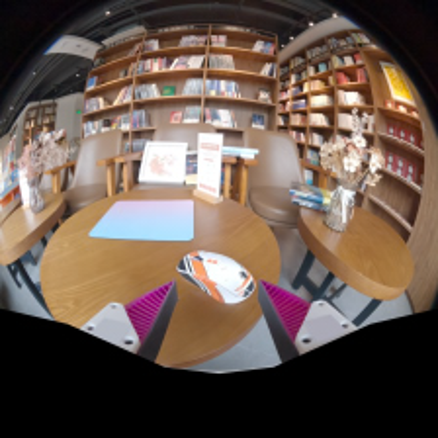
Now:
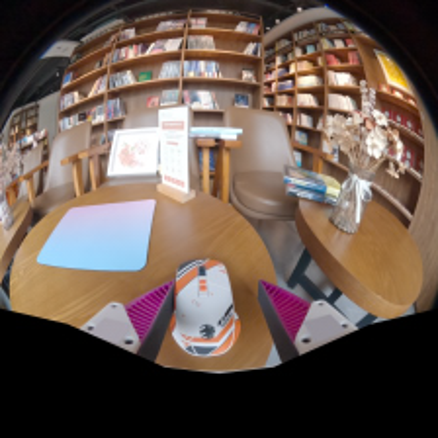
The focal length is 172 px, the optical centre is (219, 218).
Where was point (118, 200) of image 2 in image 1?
[161, 198]
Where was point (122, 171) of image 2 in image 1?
[152, 178]
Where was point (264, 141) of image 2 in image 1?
[277, 160]
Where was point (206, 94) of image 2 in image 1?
[226, 113]
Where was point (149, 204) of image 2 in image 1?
[189, 203]
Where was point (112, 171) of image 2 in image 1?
[143, 177]
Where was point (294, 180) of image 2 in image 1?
[297, 192]
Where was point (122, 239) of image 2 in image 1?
[172, 223]
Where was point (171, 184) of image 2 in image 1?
[204, 190]
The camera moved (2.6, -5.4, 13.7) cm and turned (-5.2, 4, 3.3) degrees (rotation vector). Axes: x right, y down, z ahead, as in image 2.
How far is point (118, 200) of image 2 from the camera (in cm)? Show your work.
Match in image 1: (161, 198)
Lens distortion: too large to triangulate
Depth ≈ 37.7 cm
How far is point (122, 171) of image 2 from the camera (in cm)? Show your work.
Match in image 1: (152, 178)
Lens distortion: too large to triangulate
Depth ≈ 78.8 cm
